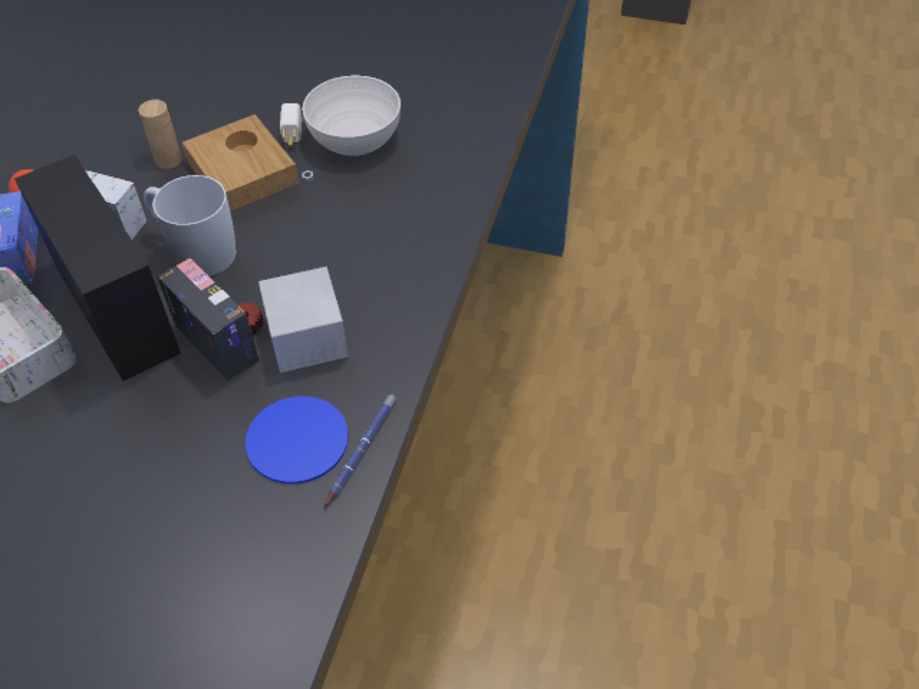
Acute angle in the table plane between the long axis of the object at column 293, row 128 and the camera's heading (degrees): 3 deg
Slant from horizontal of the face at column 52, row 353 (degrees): 90 deg
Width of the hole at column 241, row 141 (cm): 3.8 centimetres
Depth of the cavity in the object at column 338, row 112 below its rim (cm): 4.5 centimetres
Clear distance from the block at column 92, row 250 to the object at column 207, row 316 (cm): 1.0 centimetres
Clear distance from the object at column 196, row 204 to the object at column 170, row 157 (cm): 10.3 centimetres
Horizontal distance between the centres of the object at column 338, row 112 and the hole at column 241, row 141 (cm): 13.3 centimetres
